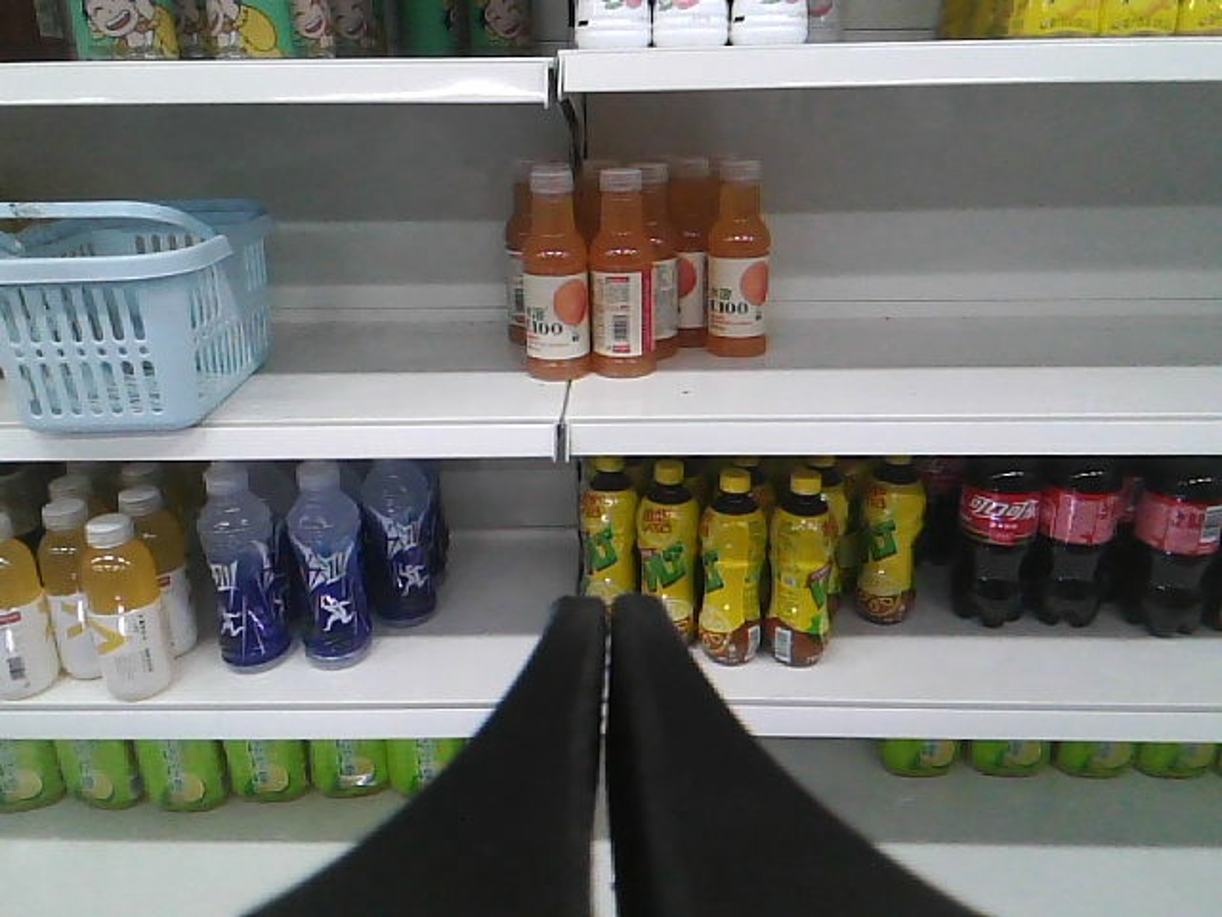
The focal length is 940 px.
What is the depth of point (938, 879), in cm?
103.8
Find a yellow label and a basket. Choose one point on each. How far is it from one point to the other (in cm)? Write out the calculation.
Yellow label: pixel (608, 511), depth ≈ 99.1 cm
Basket: pixel (134, 304), depth ≈ 76.0 cm
Offset in the image plane ≈ 42.2 cm
Depth offset = 99.1 - 76.0 = 23.1 cm
Straight-line distance = √(offset in the image plane² + depth offset²) = √(42.2² + 23.1²) = 48.1 cm
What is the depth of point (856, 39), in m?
1.04
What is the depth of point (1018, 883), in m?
1.03
